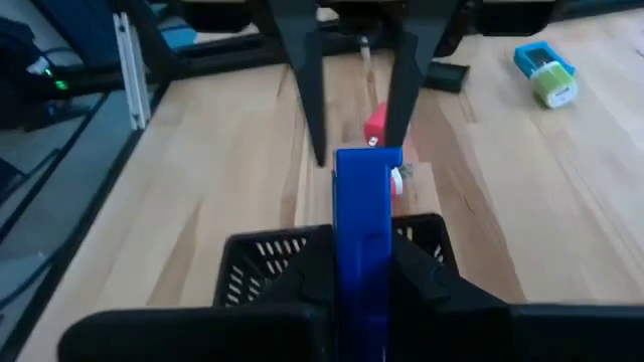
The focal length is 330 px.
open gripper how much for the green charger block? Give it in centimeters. Roughly 4.3 centimetres.
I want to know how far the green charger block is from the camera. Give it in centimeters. 31.5 centimetres or so.
